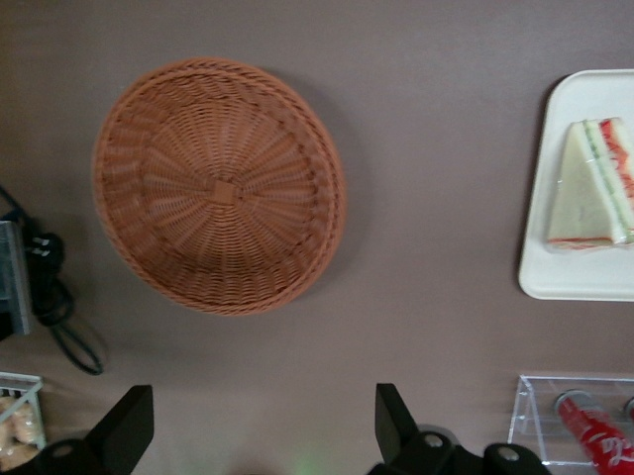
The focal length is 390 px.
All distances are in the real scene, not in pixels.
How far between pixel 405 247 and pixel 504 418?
308mm

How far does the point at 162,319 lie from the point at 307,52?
0.413 metres

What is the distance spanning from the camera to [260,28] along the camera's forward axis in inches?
16.65

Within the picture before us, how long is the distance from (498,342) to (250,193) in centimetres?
38.8

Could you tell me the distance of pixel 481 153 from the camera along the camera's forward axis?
0.445 m

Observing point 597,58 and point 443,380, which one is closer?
point 597,58

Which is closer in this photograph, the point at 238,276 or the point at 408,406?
the point at 238,276

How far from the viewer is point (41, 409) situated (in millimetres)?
643

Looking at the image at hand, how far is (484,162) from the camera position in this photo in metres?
0.448

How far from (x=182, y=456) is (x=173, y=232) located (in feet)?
1.348

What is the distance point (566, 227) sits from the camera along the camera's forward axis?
0.455m

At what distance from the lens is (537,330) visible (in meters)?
0.511

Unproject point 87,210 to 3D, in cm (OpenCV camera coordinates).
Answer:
(-31.3, -4.4, 51.6)

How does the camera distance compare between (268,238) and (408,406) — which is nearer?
(268,238)

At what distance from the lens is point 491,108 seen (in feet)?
1.405

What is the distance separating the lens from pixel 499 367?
1.756 ft

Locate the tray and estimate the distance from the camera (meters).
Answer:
(575, 277), 0.480 meters

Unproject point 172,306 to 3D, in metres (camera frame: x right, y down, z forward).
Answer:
(-0.212, 0.092, 0.553)
